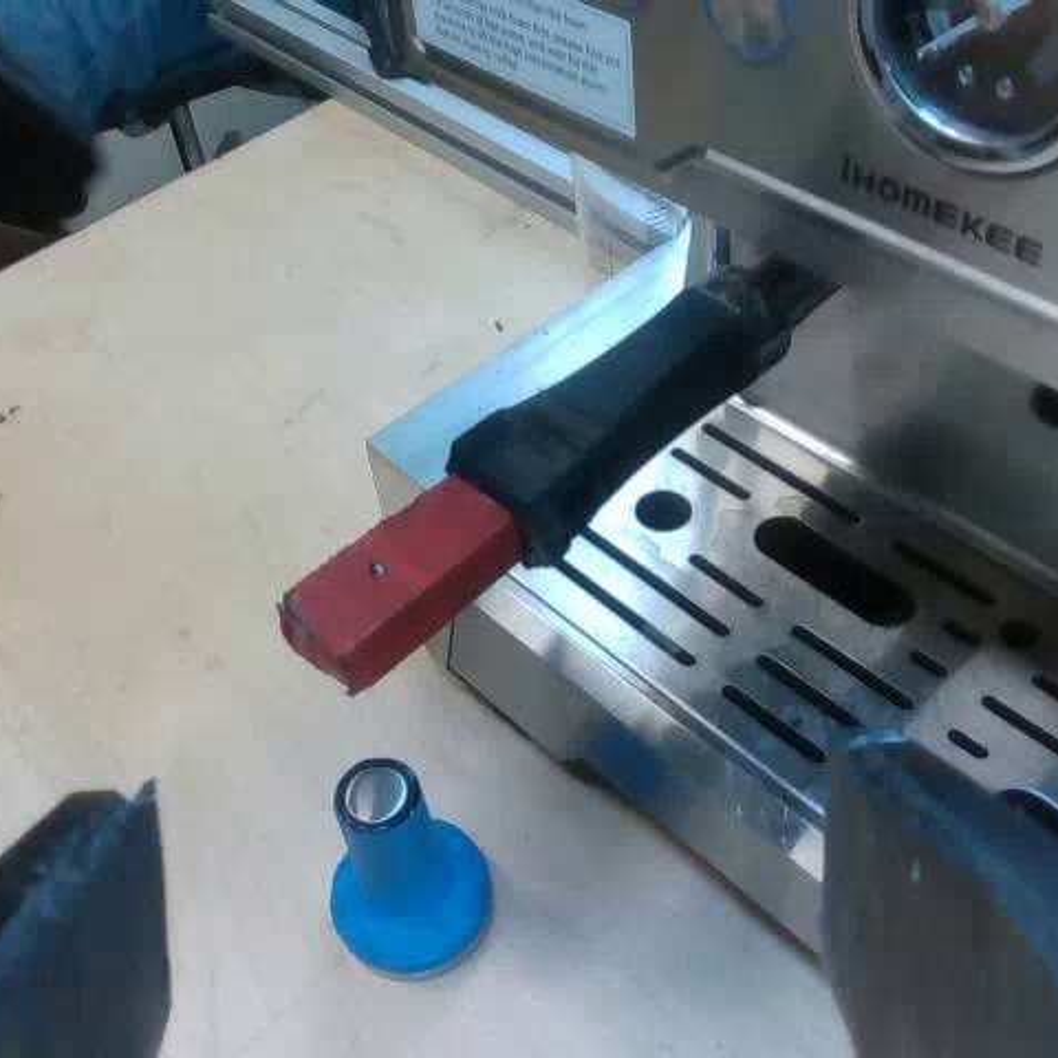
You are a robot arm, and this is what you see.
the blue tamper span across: 5 cm
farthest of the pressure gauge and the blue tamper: the blue tamper
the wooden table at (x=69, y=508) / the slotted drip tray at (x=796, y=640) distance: 31 cm
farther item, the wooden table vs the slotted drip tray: the wooden table
